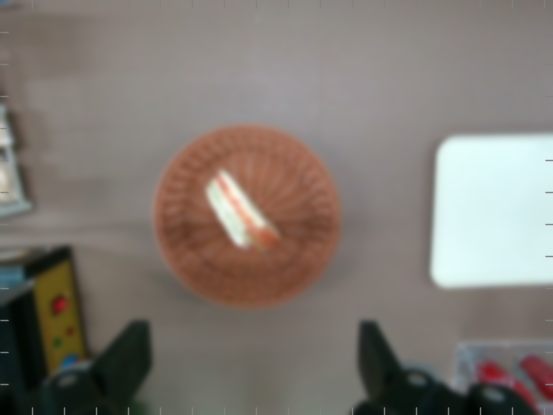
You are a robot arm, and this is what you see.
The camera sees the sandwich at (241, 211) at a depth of 503 mm.
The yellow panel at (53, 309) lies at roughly 553 mm from the camera.
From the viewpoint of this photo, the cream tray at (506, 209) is 606 mm away.
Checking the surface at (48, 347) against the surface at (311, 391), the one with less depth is the surface at (48, 347).
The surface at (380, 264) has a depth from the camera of 623 mm.
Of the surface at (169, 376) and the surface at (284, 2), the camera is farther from the surface at (169, 376).
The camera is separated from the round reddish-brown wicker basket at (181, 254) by 581 mm.
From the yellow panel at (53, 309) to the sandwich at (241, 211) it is 337 mm.
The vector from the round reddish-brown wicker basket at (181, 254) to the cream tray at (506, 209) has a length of 562 mm.
